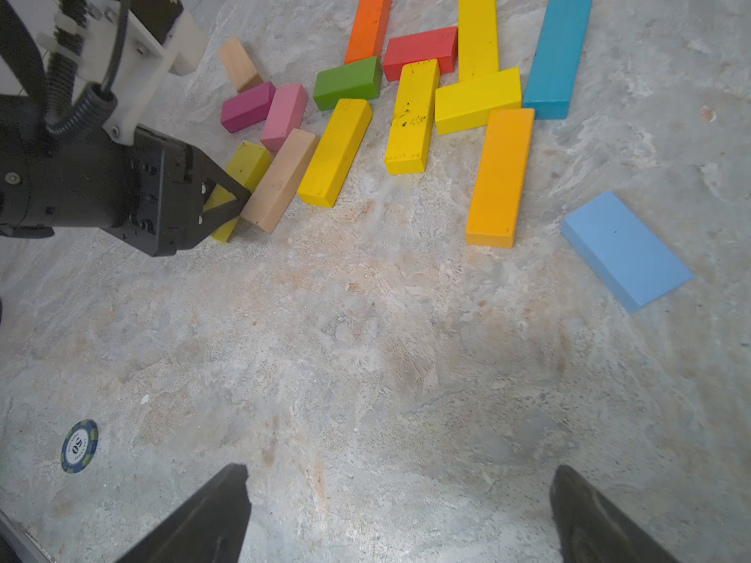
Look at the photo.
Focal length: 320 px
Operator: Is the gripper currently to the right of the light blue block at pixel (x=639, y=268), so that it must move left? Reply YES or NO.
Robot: NO
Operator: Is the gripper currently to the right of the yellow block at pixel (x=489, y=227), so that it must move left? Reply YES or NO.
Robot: NO
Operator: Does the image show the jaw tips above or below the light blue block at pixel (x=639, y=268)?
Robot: below
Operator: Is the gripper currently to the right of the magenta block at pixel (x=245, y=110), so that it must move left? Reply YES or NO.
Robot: YES
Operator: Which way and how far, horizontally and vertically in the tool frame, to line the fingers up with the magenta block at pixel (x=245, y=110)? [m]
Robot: 0.158 m left, then 0.103 m up
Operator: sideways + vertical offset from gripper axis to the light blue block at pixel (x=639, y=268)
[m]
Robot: 0.126 m right, then 0.027 m up
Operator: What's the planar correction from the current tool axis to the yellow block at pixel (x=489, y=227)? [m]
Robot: 0.057 m right, then 0.036 m up
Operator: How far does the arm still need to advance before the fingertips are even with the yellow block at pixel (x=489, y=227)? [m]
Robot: 0.134 m
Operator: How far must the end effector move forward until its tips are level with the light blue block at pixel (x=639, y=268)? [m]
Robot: 0.091 m
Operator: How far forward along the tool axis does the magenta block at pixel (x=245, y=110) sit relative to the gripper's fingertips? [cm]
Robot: 30.8 cm
